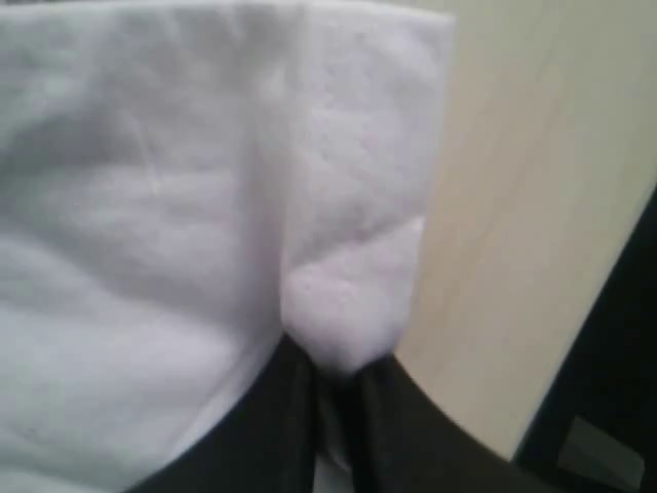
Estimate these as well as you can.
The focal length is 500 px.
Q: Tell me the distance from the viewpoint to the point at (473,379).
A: 12.4 cm
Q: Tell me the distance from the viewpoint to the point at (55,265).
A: 11.0 cm
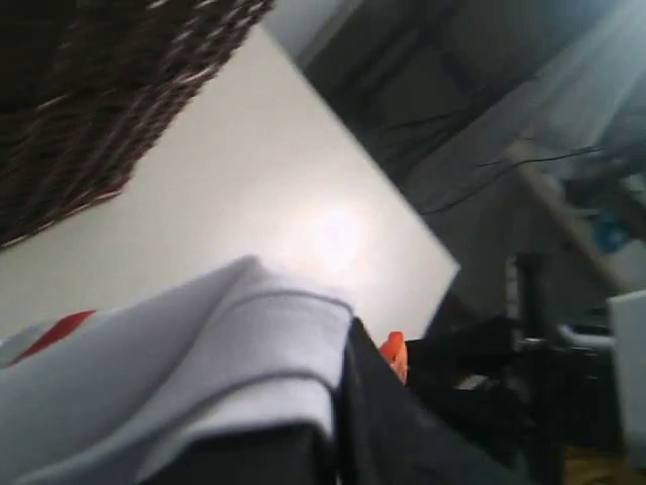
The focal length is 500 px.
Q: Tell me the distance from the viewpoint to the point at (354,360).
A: 9.3 cm
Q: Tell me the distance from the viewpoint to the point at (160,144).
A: 67.9 cm
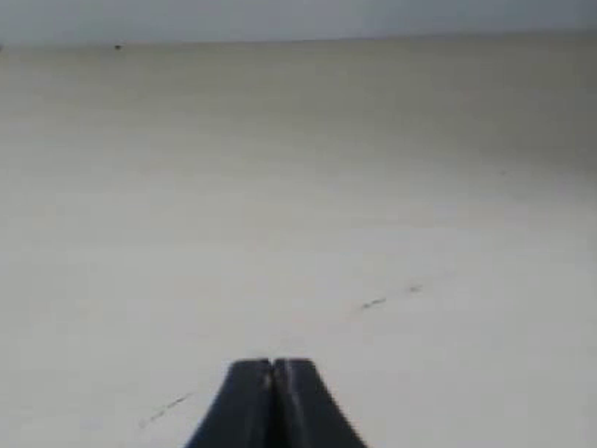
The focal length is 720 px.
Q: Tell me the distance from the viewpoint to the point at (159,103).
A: 57.9 cm
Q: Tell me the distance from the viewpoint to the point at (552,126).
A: 52.1 cm
